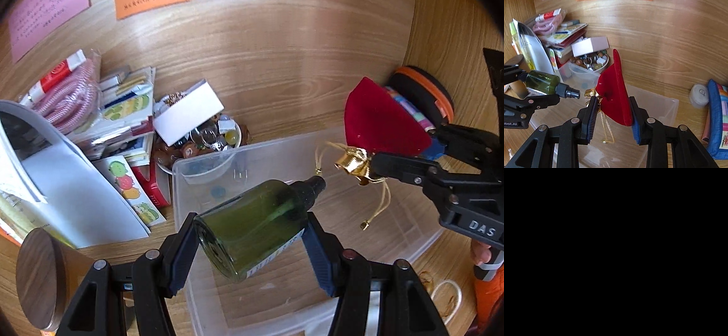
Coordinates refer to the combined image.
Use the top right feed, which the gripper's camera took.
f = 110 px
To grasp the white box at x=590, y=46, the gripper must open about 4 cm.
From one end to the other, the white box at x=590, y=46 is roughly 10 cm.
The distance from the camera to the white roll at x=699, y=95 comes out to 21 cm.
